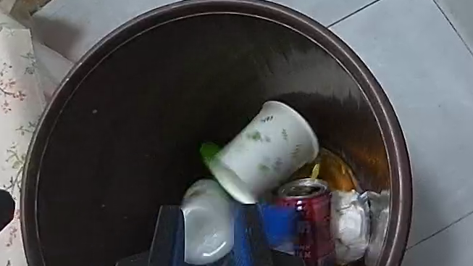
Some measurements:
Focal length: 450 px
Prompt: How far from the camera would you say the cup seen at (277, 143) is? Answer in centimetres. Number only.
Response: 40.4

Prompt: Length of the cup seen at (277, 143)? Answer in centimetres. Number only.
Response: 9.9

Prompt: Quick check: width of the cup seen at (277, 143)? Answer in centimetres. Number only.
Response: 6.4

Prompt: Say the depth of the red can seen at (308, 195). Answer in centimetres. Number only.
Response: 38.5

